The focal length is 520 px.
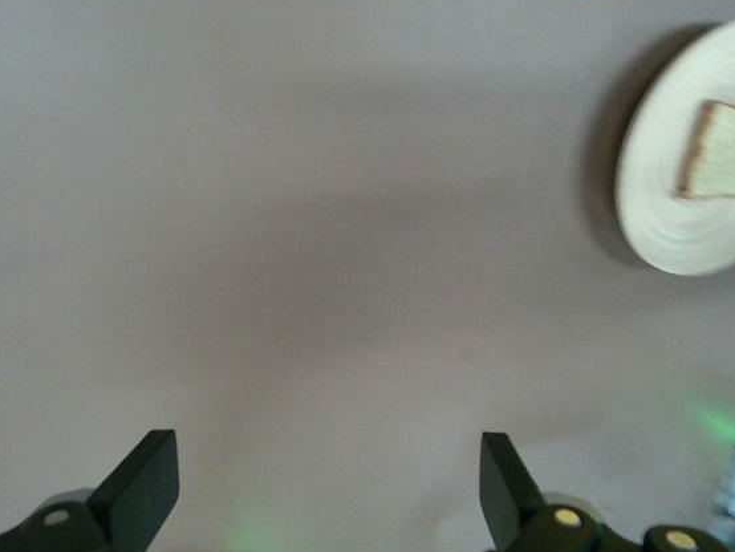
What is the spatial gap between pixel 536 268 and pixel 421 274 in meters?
0.155

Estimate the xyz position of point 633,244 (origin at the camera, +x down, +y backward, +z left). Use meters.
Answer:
(-0.037, -0.617, -0.319)

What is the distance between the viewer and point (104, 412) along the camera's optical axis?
537 millimetres

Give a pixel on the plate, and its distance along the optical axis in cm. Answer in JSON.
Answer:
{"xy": [674, 228], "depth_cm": 65.1}

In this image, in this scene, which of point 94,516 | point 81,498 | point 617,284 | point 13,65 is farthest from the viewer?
point 617,284

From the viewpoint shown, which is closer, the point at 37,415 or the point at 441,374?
the point at 37,415

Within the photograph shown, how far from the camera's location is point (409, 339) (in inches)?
24.38

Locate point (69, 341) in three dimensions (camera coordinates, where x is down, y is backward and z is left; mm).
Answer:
(64, -498, 292)

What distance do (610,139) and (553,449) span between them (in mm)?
455

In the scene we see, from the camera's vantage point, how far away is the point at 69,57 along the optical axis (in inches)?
16.15

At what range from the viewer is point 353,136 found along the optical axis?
1.658 ft

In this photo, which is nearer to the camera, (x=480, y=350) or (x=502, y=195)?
(x=502, y=195)

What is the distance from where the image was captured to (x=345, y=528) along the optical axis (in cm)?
70.7

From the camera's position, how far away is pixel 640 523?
0.924 metres

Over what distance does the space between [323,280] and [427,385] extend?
0.683 ft

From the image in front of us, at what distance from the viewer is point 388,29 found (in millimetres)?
477

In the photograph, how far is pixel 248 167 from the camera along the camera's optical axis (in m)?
0.486

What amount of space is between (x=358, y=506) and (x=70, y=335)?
42.8cm

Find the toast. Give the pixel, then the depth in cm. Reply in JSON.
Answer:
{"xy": [733, 149], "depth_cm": 61.5}
